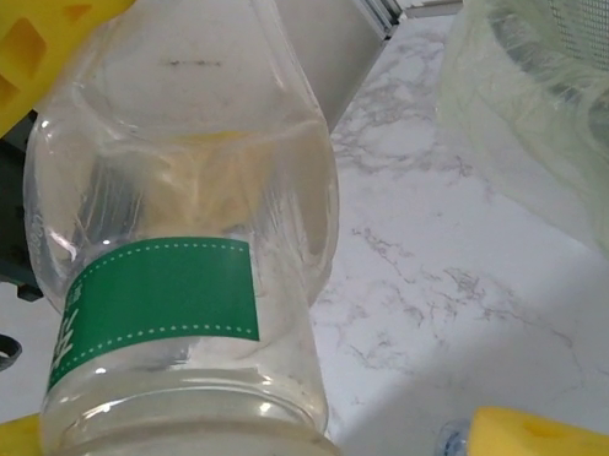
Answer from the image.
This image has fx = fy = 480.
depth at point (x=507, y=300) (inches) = 16.5
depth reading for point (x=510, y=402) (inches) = 14.9
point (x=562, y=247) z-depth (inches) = 16.3
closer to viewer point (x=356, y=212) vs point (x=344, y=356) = point (x=344, y=356)
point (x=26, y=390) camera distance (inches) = 23.8
